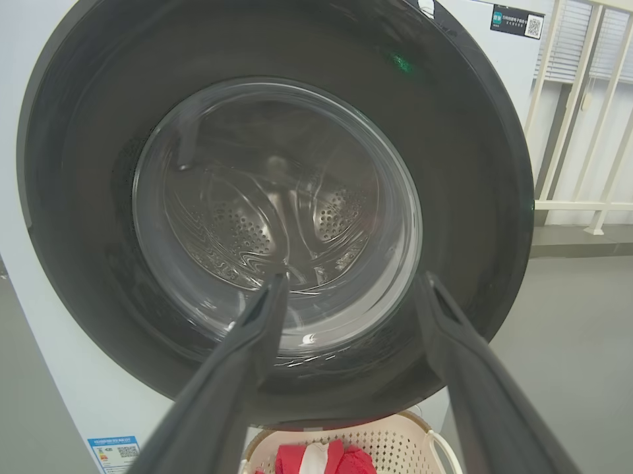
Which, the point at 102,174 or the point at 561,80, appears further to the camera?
the point at 561,80

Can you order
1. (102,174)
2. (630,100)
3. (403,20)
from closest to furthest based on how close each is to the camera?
(403,20) → (102,174) → (630,100)

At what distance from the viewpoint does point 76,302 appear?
35.2cm

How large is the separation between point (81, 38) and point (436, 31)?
0.924 feet

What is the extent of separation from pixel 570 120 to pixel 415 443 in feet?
4.887

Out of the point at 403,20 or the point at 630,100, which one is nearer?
the point at 403,20

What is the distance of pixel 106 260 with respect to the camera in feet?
1.168

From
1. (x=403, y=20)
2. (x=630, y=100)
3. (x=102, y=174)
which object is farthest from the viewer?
(x=630, y=100)

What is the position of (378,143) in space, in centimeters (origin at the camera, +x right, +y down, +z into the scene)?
(6.7, -10.1, 33.5)

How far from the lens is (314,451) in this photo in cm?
47.8

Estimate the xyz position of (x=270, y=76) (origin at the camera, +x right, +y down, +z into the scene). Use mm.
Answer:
(-43, -153, 305)

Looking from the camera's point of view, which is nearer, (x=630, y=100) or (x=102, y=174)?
(x=102, y=174)

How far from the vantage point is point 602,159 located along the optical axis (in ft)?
4.209

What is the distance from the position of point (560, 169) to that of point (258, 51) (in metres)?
1.605

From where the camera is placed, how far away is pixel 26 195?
30.3 centimetres

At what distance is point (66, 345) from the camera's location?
41.2cm

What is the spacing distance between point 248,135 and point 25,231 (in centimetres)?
24.7

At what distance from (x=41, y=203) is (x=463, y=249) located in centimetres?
40.2

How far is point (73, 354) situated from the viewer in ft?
1.374

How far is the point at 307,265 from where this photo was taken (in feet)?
1.440

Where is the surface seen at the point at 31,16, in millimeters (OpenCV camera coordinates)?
(-244, -189, 275)

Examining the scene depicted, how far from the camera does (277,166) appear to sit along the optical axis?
1.245 feet

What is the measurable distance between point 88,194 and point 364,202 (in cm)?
29.0
